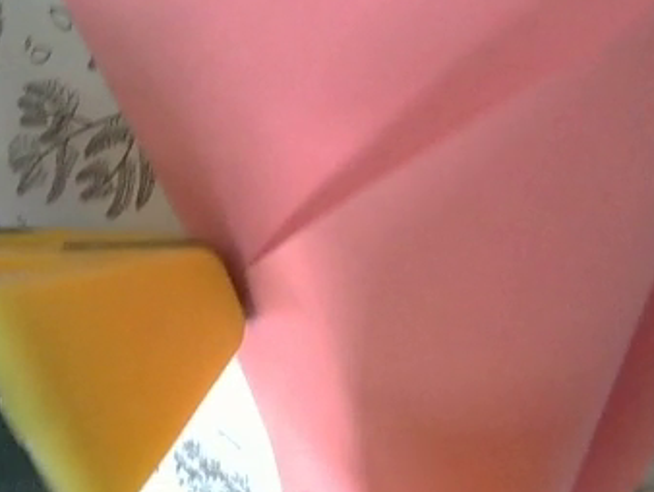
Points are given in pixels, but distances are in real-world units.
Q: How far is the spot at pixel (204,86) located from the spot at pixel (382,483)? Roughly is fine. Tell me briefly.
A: Estimated: 2 inches.
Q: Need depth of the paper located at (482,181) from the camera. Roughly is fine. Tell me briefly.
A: Looks like 3 inches.
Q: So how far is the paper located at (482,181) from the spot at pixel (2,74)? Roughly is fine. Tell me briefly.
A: Around 4 inches.
